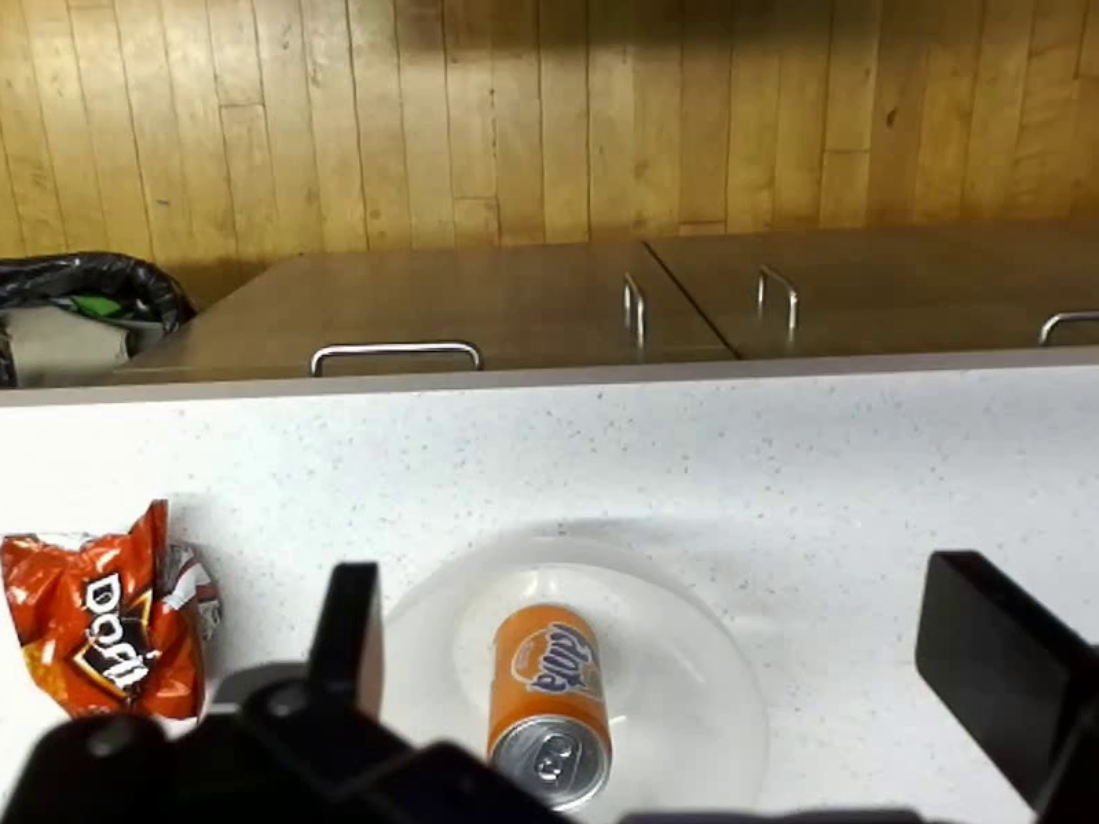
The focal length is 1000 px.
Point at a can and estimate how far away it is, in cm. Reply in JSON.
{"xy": [548, 744], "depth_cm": 44.5}
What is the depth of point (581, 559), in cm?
52.3
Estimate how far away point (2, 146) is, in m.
1.32
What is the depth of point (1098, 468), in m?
0.49
